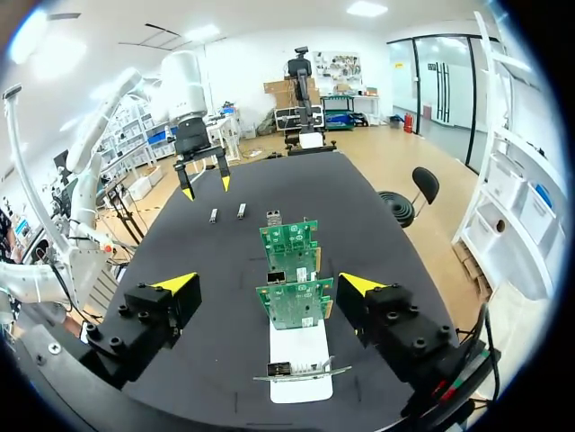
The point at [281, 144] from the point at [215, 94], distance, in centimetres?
About 174.3 cm apart.
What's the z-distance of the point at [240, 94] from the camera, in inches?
The camera is 121.3 in from the point at [240, 94].
